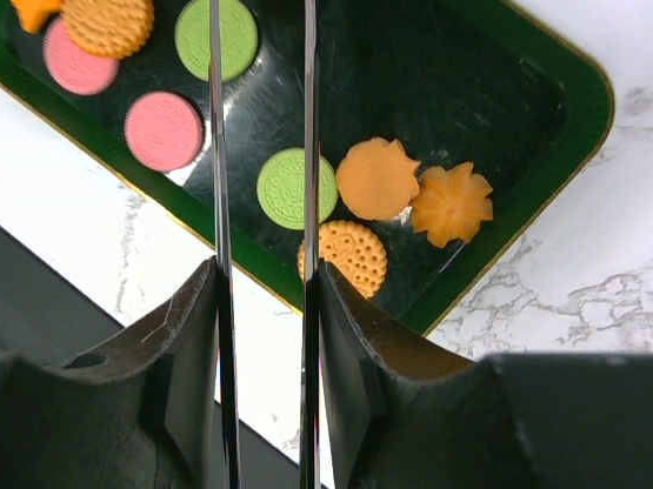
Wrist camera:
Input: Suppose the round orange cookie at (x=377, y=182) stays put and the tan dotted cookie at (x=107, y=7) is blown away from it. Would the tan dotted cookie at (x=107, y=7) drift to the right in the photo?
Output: no
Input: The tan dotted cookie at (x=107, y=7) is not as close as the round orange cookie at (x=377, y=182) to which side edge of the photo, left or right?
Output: right
